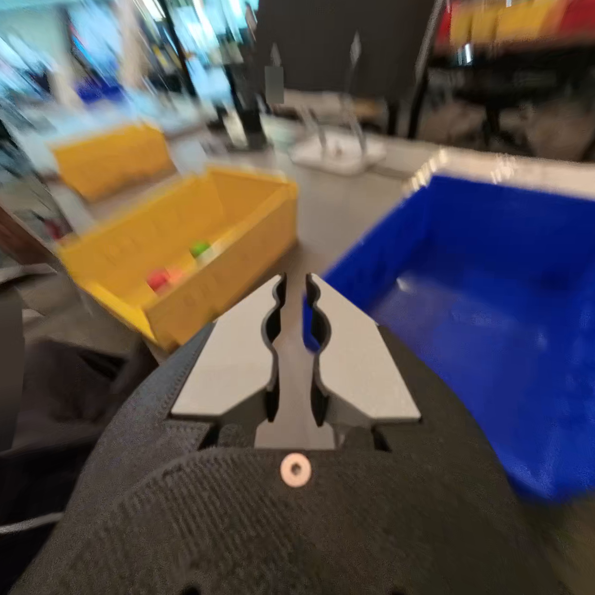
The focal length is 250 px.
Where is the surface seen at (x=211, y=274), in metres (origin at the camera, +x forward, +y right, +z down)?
(0.297, -0.102, -0.027)

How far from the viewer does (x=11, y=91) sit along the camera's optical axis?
3125 mm

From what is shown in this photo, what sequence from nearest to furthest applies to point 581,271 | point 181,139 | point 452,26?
point 581,271 < point 181,139 < point 452,26

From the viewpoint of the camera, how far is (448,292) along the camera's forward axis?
33.3 centimetres

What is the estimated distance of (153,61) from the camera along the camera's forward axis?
11.413ft

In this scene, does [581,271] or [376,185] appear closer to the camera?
[581,271]

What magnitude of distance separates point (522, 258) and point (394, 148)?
18.58 inches

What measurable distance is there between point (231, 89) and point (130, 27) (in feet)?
7.653

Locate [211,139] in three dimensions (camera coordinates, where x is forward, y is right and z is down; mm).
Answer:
(911, -313, -576)

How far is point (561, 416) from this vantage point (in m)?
0.187

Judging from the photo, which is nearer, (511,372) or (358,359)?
(358,359)

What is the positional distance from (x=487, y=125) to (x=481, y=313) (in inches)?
91.34

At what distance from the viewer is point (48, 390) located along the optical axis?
1.080ft

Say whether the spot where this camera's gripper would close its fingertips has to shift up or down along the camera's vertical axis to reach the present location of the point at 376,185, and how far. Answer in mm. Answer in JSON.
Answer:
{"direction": "up", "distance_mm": 230}

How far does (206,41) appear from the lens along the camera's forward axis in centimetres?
372.7

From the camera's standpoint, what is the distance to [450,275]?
352 mm

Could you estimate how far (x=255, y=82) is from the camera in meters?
0.638

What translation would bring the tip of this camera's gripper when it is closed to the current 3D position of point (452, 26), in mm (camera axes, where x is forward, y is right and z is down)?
(1101, 777, -1345)

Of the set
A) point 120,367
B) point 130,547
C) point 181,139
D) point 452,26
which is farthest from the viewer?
point 452,26

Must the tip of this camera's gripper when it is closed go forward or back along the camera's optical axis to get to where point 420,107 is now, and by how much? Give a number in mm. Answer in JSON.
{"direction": "forward", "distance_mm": 1674}

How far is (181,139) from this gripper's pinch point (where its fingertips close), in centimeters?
110.3

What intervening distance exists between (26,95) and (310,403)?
16.177ft

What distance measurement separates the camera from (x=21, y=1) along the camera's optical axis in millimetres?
3667

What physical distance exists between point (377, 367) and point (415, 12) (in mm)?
576

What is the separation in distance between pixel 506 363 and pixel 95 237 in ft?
1.782

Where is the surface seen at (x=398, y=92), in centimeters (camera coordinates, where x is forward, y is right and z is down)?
(43.3, 17.5, -35.5)

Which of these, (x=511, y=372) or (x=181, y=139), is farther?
(x=181, y=139)
